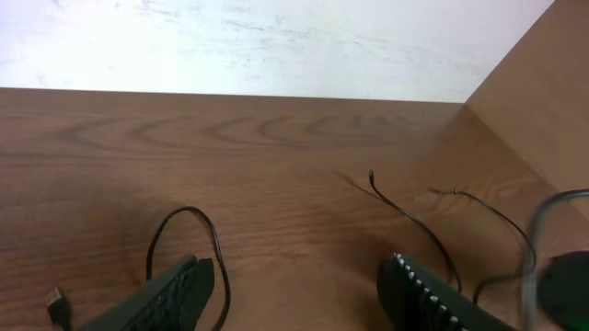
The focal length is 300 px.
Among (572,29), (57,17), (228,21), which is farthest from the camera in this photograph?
(572,29)

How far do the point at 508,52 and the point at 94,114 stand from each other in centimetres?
108.3

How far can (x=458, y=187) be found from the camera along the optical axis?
0.67m

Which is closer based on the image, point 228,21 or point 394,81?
point 228,21

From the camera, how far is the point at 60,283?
29.9cm

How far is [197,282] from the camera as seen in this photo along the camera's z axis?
0.300 feet

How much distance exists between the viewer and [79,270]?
0.31 meters

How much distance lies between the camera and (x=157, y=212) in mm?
386

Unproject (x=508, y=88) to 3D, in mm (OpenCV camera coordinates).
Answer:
(649, -238, 908)

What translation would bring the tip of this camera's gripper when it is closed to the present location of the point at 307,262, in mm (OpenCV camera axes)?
(16, 99, 317)

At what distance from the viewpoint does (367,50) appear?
2.168 feet

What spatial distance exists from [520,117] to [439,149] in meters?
0.36

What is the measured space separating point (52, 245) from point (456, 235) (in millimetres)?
609

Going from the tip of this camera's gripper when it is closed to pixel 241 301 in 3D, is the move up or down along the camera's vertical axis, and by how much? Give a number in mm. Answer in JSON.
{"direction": "down", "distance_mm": 124}

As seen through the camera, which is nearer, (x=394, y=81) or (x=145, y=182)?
(x=145, y=182)

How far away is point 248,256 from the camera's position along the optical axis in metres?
0.39

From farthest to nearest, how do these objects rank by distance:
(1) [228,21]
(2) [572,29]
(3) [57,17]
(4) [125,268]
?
(2) [572,29]
(1) [228,21]
(3) [57,17]
(4) [125,268]

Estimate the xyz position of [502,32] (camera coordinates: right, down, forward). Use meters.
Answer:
(0.566, -0.368, 0.813)

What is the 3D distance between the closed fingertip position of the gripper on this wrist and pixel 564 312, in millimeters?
223

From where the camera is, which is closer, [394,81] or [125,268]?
[125,268]

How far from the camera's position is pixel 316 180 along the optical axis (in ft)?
1.72

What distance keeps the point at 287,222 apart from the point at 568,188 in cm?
83.9

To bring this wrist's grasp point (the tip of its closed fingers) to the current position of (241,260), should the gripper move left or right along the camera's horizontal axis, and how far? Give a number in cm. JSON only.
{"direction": "left", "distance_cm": 7.0}

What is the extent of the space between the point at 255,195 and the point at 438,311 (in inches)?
15.99

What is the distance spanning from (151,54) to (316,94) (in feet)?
1.18

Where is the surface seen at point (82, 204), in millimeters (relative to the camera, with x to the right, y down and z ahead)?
(-260, 47, 359)

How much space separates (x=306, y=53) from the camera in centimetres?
60.3
